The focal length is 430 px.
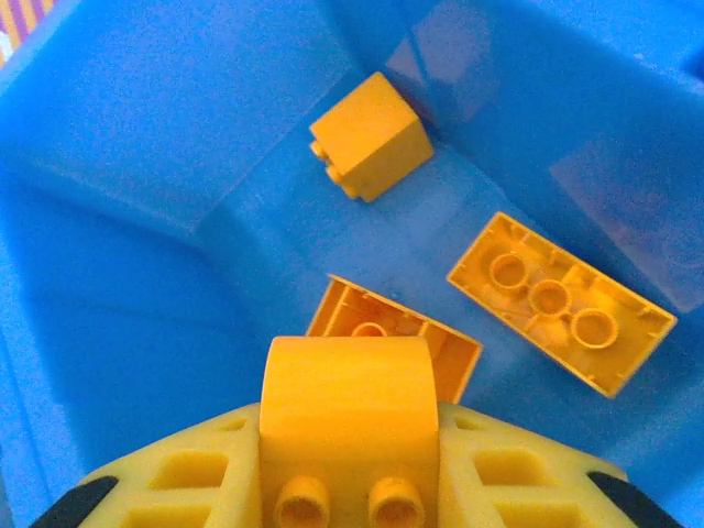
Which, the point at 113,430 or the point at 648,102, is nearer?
the point at 648,102

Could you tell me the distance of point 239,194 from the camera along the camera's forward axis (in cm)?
23.0

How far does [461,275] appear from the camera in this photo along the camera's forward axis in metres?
0.159

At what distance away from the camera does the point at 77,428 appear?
10.4cm

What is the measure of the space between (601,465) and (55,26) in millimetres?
197

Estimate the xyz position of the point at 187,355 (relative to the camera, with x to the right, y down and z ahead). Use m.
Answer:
(-0.058, 0.033, 0.157)

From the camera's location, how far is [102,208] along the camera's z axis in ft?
0.622

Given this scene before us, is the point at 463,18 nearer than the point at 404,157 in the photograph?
Yes

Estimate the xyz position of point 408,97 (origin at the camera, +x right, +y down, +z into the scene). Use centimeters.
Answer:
(2.7, -7.2, 18.5)

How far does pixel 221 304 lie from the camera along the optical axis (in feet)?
0.674

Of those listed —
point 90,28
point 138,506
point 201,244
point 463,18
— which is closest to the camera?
point 138,506

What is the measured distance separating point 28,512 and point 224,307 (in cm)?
11.6

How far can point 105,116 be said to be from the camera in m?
0.176

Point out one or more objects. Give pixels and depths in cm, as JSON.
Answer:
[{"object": "yellow lego", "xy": [347, 396], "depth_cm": 7.7}, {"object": "cube", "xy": [371, 135], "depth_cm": 17.4}]

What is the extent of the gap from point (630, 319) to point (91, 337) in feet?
0.546

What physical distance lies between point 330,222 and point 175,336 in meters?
0.087

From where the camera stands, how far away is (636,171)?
93mm

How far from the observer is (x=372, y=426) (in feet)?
0.244
